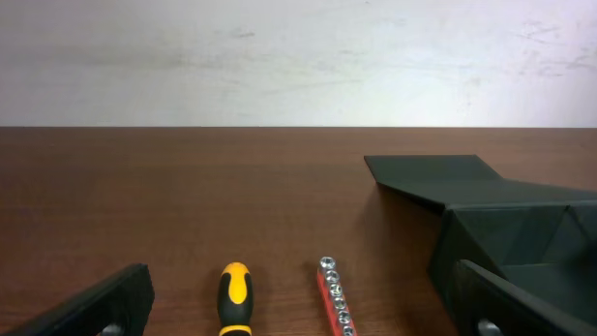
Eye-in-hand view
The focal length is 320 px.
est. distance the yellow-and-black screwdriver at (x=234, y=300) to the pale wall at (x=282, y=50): 0.444 m
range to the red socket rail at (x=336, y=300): 0.265 m
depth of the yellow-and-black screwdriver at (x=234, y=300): 0.255 m
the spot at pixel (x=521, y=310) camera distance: 0.065 m
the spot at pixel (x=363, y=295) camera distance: 0.299 m
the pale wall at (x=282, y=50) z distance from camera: 0.564 m
